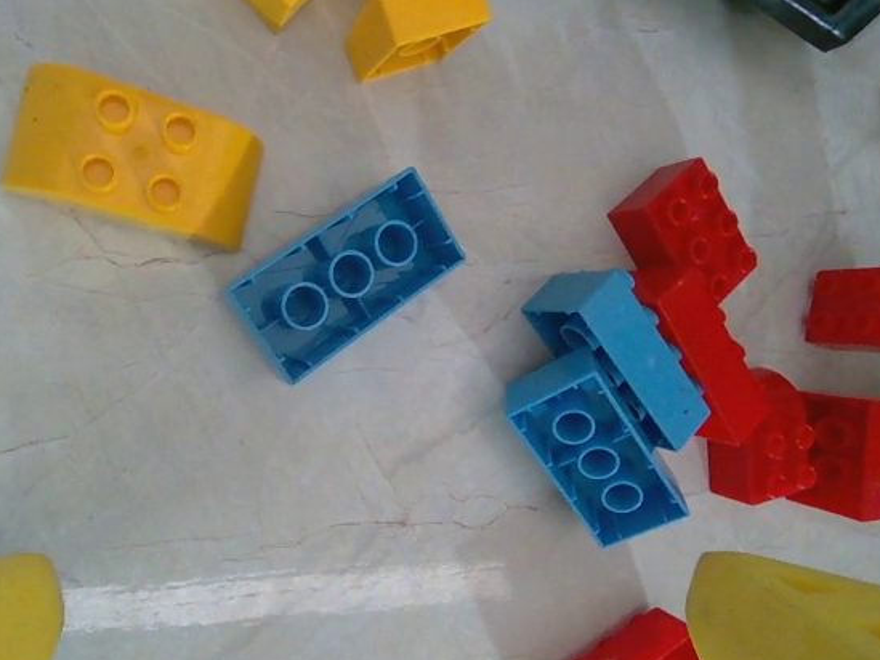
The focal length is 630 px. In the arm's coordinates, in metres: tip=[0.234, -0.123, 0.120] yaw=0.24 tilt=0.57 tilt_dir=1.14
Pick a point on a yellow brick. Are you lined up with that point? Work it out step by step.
Yellow brick: at (101, 144)
Spot straight below the gripper: (244, 460)
Offset right in the image ≈ -0.038 m
Offset up in the image ≈ 0.084 m
Image right, in the arm's axes = (cos(yaw), sin(yaw)) = (cos(0.24), sin(0.24)) = (0.971, 0.238)
Image up, in the arm's axes = (-sin(yaw), cos(yaw)) = (-0.238, 0.971)
Move = offset right × image right + offset up × image up = -0.038 × (0.971, 0.238) + 0.084 × (-0.238, 0.971) = (-0.057, 0.073) m
Goal = tip + move = (0.234, -0.123) + (-0.057, 0.073) = (0.177, -0.050) m
Length of the move = √((-0.057)² + 0.073²) = 0.093 m
Lined up (within 0.02 m)? 0.093 ≥ 0.02, so no
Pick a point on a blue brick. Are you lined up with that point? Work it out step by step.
Blue brick: at (311, 298)
Spot straight below the gripper: (244, 460)
Offset right in the image ≈ 0.016 m
Offset up in the image ≈ 0.048 m
Image right, in the arm's axes = (cos(yaw), sin(yaw)) = (cos(0.24), sin(0.24)) = (0.971, 0.238)
Image up, in the arm's axes = (-sin(yaw), cos(yaw)) = (-0.238, 0.971)
Move = offset right × image right + offset up × image up = 0.016 × (0.971, 0.238) + 0.048 × (-0.238, 0.971) = (0.004, 0.050) m
Goal = tip + move = (0.234, -0.123) + (0.004, 0.050) = (0.238, -0.073) m
Length of the move = √(0.004² + 0.050²) = 0.050 m
Lined up (within 0.02 m)? 0.050 ≥ 0.02, so no
